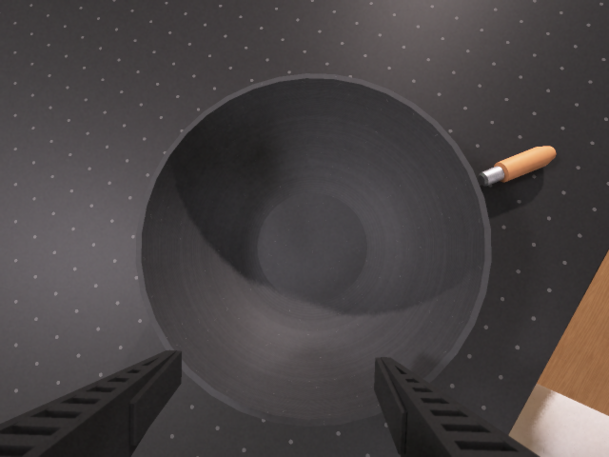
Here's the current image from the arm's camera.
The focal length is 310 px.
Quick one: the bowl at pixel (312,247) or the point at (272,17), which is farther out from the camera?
The point at (272,17)
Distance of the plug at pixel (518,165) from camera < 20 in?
Yes
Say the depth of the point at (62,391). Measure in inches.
8.2 in
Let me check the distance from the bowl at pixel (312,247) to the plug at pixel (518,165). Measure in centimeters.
14.2 cm
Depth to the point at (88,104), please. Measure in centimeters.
24.8 cm
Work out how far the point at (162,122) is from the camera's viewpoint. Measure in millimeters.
240 mm
